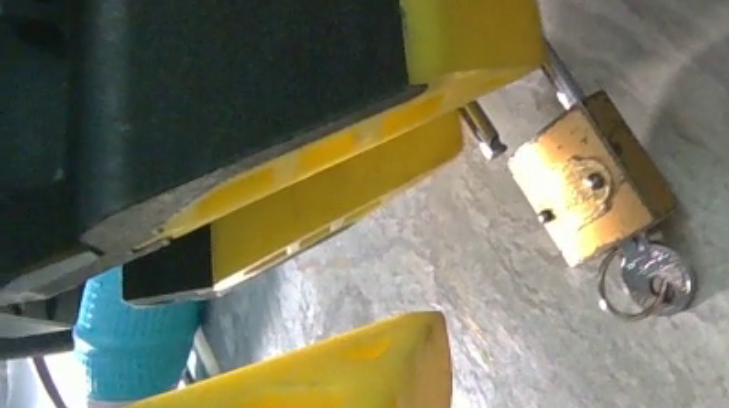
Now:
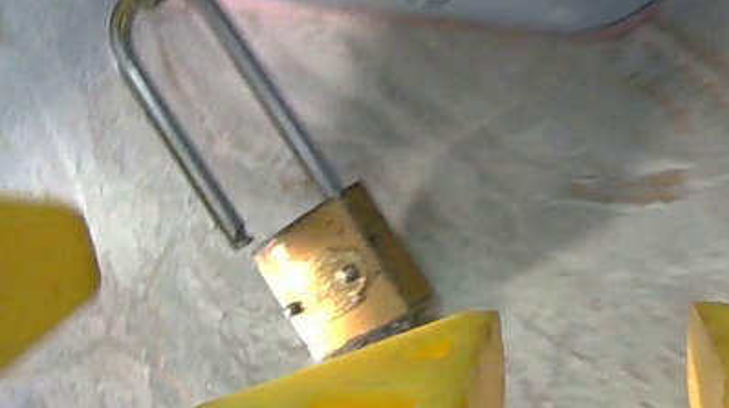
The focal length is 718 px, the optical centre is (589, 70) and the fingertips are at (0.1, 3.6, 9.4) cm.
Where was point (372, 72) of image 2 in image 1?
out of view
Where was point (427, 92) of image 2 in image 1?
[670, 2]
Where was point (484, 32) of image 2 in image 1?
out of view
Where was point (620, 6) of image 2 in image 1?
out of view
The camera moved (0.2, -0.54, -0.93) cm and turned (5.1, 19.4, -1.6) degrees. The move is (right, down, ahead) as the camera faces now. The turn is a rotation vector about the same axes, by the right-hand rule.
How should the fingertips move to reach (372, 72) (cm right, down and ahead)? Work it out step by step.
Match in image 1: out of view, so can't triangulate
Depth by eye ≈ 16.0 cm
Right of the camera = (x - centre x) · depth / focal length = (372 - 589) · 16.0 / 718 = -4.8 cm
Down from the camera = (y - centre y) · depth / focal length = (72 - 70) · 16.0 / 718 = 0.0 cm
Offset = (right, down, depth) - fingertips = (-4.8, 0.0, 16.0) - (0.1, 3.6, 9.4) = (-4.9, -3.6, 6.6) cm
Would the fingertips close on that exact spot? no
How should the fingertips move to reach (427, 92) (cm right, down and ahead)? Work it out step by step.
Match in image 1: (670, 2)
Lens distortion: small
Corrected for the turn = (670, 2) rotated by (-5.1, -19.4, 1.6) degrees = (425, 65)
Disparity in y = 65 - 92 = -27 px
Pixels from centre = 65 - 70 = -5 px
Depth = (focal length · move down - pixels from centre · move ahead) / disparity = (718 · (-0.54) - (-5) · (-0.93)) / (-27) = (-387.72 - 4.65) / (-27) = -392.37 / (-27) = 14.5 cm
Right of the camera = (x - centre x) · depth / focal length = (427 - 589) · 14.5 / 718 = -3.3 cm
Down from the camera = (y - centre y) · depth / focal length = (92 - 70) · 14.5 / 718 = 0.4 cm
Offset = (right, down, depth) - fingertips = (-3.3, 0.4, 14.5) - (0.1, 3.6, 9.4) = (-3.4, -3.2, 5.1) cm
Would the fingertips close on that exact spot? no
